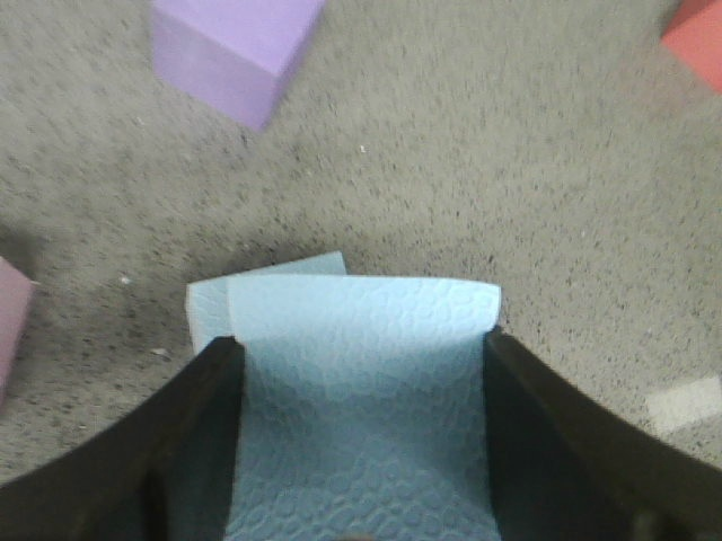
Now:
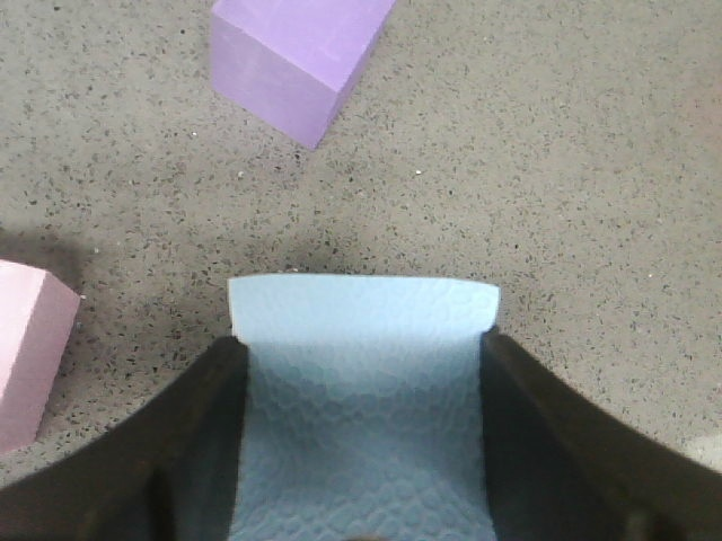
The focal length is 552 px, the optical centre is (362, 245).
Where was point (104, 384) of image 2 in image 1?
[61, 365]
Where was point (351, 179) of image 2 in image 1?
[297, 158]
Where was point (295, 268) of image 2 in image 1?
[245, 246]
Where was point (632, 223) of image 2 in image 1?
[565, 187]
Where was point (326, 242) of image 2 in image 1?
[275, 219]
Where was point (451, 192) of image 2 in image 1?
[395, 165]
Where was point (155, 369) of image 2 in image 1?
[111, 347]
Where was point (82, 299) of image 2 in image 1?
[36, 285]
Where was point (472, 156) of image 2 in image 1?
[413, 131]
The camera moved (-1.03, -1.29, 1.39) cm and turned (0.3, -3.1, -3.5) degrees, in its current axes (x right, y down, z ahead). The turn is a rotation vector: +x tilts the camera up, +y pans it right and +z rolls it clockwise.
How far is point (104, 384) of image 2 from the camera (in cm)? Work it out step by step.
In image 1: (61, 365)
Lens distortion: small
With the camera's turn undone = (61, 365) rotated by (-0.3, 3.1, 3.5) degrees = (92, 347)
Disparity in y = 347 - 384 = -37 px
Pixels from centre = 347 - 245 = 102 px
Depth = (focal length * move down - pixels from centre * move ahead) / disparity = (552 * (-1.29) - 102 * 1.39) / (-37) = (-712.08 - 141.78) / (-37) = -853.86 / (-37) = 23.1 cm
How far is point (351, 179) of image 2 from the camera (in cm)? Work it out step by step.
In image 1: (297, 158)
Lens distortion: small
With the camera's turn undone = (297, 158) rotated by (-0.3, 3.1, 3.5) degrees = (332, 158)
Disparity in y = 158 - 179 = -21 px
Pixels from centre = 158 - 245 = -87 px
Depth = (focal length * move down - pixels from centre * move ahead) / disparity = (552 * (-1.29) - (-87) * 1.39) / (-21) = (-712.08 - (-120.93)) / (-21) = -591.15 / (-21) = 28.1 cm
